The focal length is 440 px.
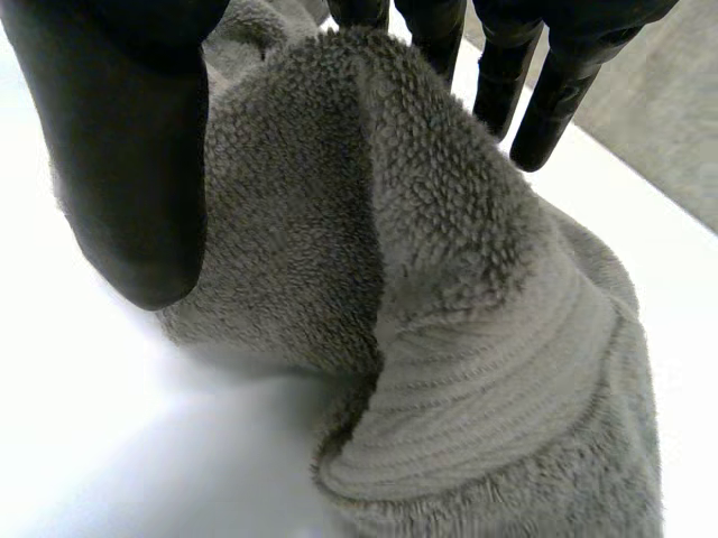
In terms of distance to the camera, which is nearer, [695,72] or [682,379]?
[682,379]

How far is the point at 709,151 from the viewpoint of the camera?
538 mm

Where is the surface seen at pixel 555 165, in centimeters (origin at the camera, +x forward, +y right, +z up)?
(49.7, 22.7, 11.3)

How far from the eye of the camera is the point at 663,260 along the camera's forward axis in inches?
17.76

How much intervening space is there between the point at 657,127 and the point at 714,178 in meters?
0.093

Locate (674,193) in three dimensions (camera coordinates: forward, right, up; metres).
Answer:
(0.571, 0.417, 0.094)

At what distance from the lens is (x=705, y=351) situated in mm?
376

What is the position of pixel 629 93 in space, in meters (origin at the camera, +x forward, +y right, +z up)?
(0.587, 0.369, 0.231)

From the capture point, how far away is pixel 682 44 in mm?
538

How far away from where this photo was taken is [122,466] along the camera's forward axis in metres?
0.199

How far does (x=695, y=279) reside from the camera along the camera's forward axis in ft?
1.468

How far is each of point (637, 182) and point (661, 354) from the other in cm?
30.3

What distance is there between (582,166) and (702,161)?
0.535 feet

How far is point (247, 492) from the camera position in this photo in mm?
206

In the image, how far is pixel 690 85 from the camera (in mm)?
539

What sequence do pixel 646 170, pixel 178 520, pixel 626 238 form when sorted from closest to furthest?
1. pixel 178 520
2. pixel 626 238
3. pixel 646 170

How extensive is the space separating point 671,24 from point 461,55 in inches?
10.08

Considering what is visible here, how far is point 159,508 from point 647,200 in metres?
0.593

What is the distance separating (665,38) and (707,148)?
0.148 meters

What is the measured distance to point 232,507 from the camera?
201 mm

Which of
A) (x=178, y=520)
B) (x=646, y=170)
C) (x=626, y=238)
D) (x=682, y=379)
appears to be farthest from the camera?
(x=646, y=170)

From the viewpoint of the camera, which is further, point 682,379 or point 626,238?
point 626,238
